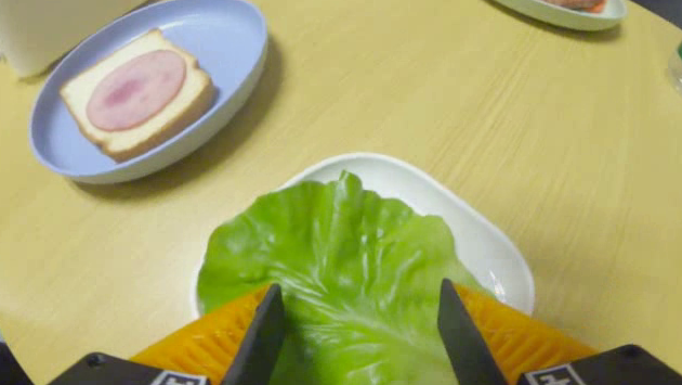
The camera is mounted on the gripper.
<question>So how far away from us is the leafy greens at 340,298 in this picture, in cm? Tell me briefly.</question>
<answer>The depth of the leafy greens at 340,298 is 15 centimetres.</answer>
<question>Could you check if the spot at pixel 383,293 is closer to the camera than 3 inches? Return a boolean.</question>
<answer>False</answer>
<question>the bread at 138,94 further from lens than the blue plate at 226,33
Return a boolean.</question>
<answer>False</answer>
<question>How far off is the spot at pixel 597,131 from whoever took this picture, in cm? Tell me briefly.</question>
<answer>The depth of the spot at pixel 597,131 is 22 centimetres.</answer>
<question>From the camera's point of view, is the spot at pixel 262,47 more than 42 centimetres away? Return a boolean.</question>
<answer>False</answer>
